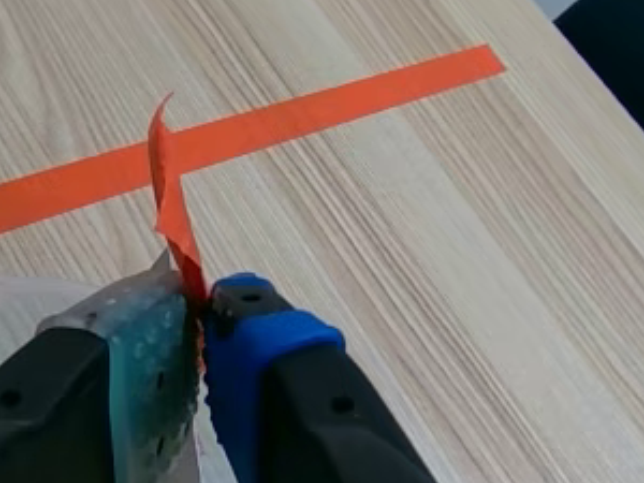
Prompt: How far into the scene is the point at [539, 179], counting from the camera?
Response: I'd say 42.8 cm.

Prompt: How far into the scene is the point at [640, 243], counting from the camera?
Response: I'd say 43.2 cm.

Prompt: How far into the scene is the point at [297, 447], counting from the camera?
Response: I'd say 9.0 cm.

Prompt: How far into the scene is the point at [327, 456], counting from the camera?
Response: I'd say 8.1 cm.

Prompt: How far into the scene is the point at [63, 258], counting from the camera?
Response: I'd say 30.3 cm.

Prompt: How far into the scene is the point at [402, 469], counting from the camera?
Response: I'd say 7.9 cm.

